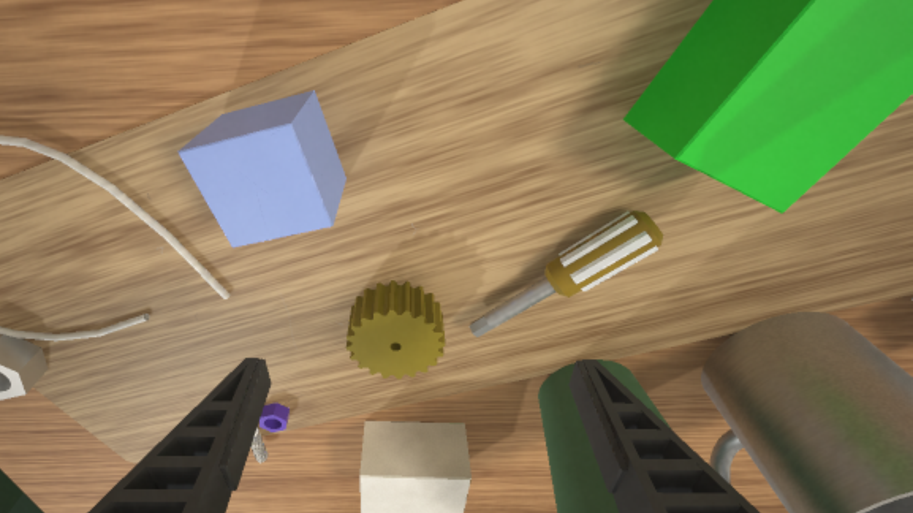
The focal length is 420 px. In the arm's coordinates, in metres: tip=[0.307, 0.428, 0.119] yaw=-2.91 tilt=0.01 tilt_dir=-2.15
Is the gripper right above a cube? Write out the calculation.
Cube: at (268, 170)
Spot straight below the gripper: (416, 238)
Gap right in the picture ≈ -0.049 m
Gap up in the picture ≈ 0.054 m
Picture right, in the arm's axes = (cos(yaw), sin(yaw)) = (cos(-2.91), sin(-2.91)) = (-0.973, -0.230)
Picture up, in the arm's axes = (-sin(yaw), cos(yaw)) = (0.230, -0.973)
Move = gap right * picture right + gap up * picture up = -0.049 * (-0.973, -0.230) + 0.054 * (0.230, -0.973) = (0.060, -0.041) m
New position = tip + move = (0.307, 0.428) + (0.060, -0.041) = (0.367, 0.387) m
Distance to move = sqrt(0.060^2 + (-0.041)^2) = 0.073 m
Lined up (within 0.02 m)? 0.073 >= 0.02, so no
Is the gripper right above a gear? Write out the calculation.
Gear: at (396, 330)
Spot straight below the gripper: (416, 238)
Gap right in the picture ≈ -0.009 m
Gap up in the picture ≈ -0.038 m
Picture right, in the arm's axes = (cos(yaw), sin(yaw)) = (cos(-2.91), sin(-2.91)) = (-0.973, -0.230)
Picture up, in the arm's axes = (-sin(yaw), cos(yaw)) = (0.230, -0.973)
Move = gap right * picture right + gap up * picture up = -0.009 * (-0.973, -0.230) + (-0.038) * (0.230, -0.973) = (0.000, 0.039) m
New position = tip + move = (0.307, 0.428) + (0.000, 0.039) = (0.307, 0.467) m
Distance to move = sqrt(0.000^2 + 0.039^2) = 0.039 m
Lined up (within 0.02 m)? 0.039 >= 0.02, so no
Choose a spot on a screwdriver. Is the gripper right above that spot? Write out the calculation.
Screwdriver: at (583, 266)
Spot straight below the gripper: (416, 238)
Gap right in the picture ≈ 0.073 m
Gap up in the picture ≈ -0.003 m
Picture right, in the arm's axes = (cos(yaw), sin(yaw)) = (cos(-2.91), sin(-2.91)) = (-0.973, -0.230)
Picture up, in the arm's axes = (-sin(yaw), cos(yaw)) = (0.230, -0.973)
Move = gap right * picture right + gap up * picture up = 0.073 * (-0.973, -0.230) + (-0.003) * (0.230, -0.973) = (-0.072, -0.014) m
New position = tip + move = (0.307, 0.428) + (-0.072, -0.014) = (0.235, 0.414) m
Distance to move = sqrt((-0.072)^2 + (-0.014)^2) = 0.073 m
Lined up (within 0.02 m)? 0.073 >= 0.02, so no
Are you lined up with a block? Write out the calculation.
Block: at (799, 34)
Spot straight below the gripper: (416, 238)
Gap right in the picture ≈ 0.103 m
Gap up in the picture ≈ 0.094 m
Picture right, in the arm's axes = (cos(yaw), sin(yaw)) = (cos(-2.91), sin(-2.91)) = (-0.973, -0.230)
Picture up, in the arm's axes = (-sin(yaw), cos(yaw)) = (0.230, -0.973)
Move = gap right * picture right + gap up * picture up = 0.103 * (-0.973, -0.230) + 0.094 * (0.230, -0.973) = (-0.079, -0.115) m
New position = tip + move = (0.307, 0.428) + (-0.079, -0.115) = (0.228, 0.313) m
Distance to move = sqrt((-0.079)^2 + (-0.115)^2) = 0.140 m
Lined up (within 0.02 m)? 0.140 >= 0.02, so no
